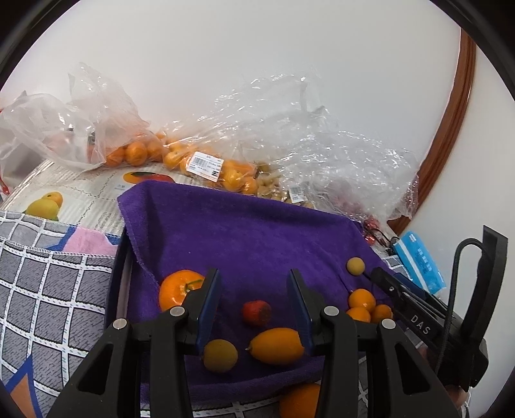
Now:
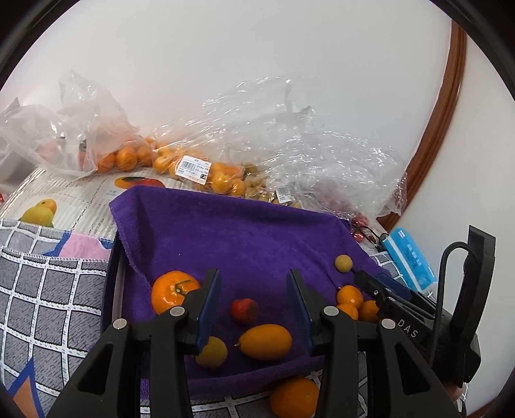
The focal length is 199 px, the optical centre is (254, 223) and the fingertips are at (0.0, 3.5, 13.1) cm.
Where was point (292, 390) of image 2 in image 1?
[304, 397]
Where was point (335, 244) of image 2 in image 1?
[347, 246]
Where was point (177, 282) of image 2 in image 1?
[187, 282]
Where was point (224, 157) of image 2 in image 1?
[237, 154]
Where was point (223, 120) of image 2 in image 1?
[236, 117]
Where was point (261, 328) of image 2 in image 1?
[272, 332]
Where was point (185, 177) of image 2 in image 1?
[196, 174]
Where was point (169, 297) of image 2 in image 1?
[178, 298]
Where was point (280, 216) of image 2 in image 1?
[293, 216]
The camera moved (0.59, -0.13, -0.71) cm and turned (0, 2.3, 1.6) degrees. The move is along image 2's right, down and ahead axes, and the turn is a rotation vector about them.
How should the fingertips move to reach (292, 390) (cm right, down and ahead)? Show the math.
Match in image 1: (304, 397)
Lens distortion: too large to triangulate
Estimated depth ≈ 10.5 cm
Right of the camera ≈ 2.8 cm
Down from the camera ≈ 12.3 cm
Offset = (right, down, depth) − fingertips = (2.8, 12.3, 10.5) − (0.0, 3.5, 13.1) = (2.8, 8.8, -2.6) cm
Between the fingers? no
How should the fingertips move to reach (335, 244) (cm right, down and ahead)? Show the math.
Match in image 1: (347, 246)
Lens distortion: small
With the camera's turn undone = (347, 246) rotated by (0, -2.3, -1.6) degrees = (338, 243)
Shift in x = 338 − 335 = 3 px, too small to triangulate
Estimated depth ≈ 31.2 cm
Right of the camera ≈ 13.7 cm
Down from the camera ≈ 3.5 cm
Offset = (right, down, depth) − fingertips = (13.7, 3.5, 31.2) − (0.0, 3.5, 13.1) = (13.7, 0.0, 18.1) cm
Between the fingers? no
